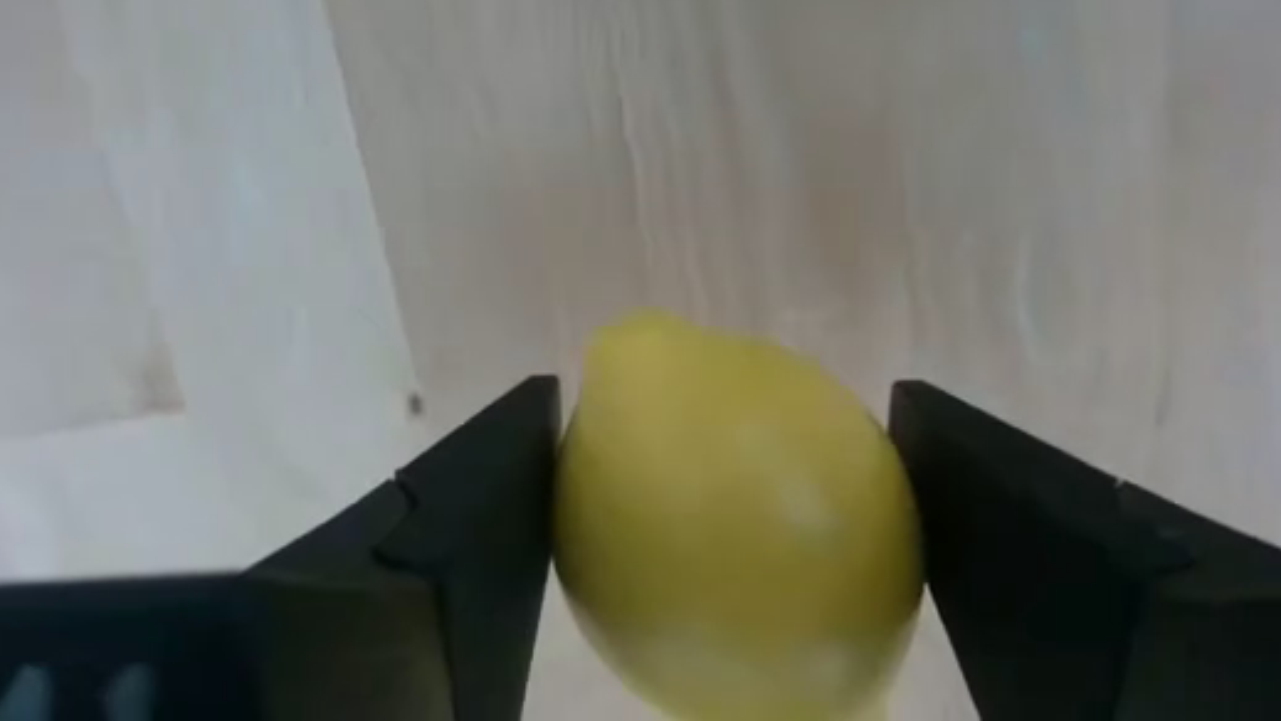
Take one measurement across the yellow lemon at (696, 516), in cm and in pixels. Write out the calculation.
Actual size ≈ 4.1 cm
Opposite edges: (556, 516), (916, 516)
Apparent size = 916 - 556 = 360 px
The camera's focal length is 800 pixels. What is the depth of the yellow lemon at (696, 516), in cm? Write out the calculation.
Distance = focal length × actual size / apparent size = 800 × 4.1 / 360 = 9.1 cm
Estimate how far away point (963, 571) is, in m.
0.088
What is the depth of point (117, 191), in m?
0.144
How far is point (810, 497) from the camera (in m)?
0.086
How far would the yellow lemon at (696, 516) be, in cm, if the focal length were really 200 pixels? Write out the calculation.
Distance = focal length × actual size / apparent size = 200 × 4.1 / 360 = 2.3 cm
